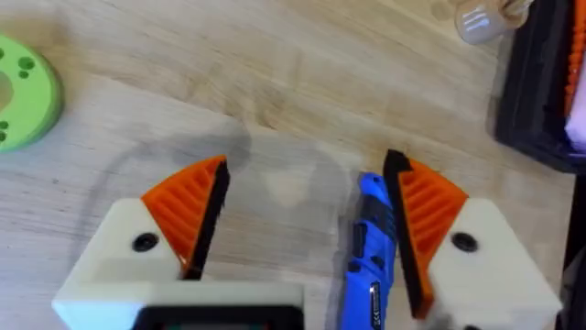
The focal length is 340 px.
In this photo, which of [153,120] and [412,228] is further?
[153,120]

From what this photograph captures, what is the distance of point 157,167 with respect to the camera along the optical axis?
29.7 centimetres

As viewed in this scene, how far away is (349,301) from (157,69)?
28.4cm

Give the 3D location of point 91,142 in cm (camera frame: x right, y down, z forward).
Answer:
(-17.2, -1.5, 27.9)

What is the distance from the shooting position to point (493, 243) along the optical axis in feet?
0.383

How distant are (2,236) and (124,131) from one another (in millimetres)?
117

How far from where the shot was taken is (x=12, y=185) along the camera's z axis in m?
0.258

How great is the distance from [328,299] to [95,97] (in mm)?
293

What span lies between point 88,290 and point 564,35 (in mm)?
541

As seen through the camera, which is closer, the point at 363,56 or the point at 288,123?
the point at 288,123

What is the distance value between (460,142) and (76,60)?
42.4 cm

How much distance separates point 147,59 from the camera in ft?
0.979

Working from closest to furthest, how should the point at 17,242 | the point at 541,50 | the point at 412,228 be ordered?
the point at 412,228 < the point at 17,242 < the point at 541,50

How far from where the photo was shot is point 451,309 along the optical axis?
0.099 metres

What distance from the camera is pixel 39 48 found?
0.269 m

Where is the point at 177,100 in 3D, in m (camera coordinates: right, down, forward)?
(-0.109, -0.055, 0.306)

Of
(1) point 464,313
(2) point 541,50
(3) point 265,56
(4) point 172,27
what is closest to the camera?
(1) point 464,313

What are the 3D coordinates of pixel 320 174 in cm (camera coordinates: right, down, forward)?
(2.4, 1.5, 35.5)

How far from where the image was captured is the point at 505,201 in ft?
1.492

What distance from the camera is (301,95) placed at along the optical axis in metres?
0.351

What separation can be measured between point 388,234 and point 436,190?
0.202 meters

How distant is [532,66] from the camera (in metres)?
0.421
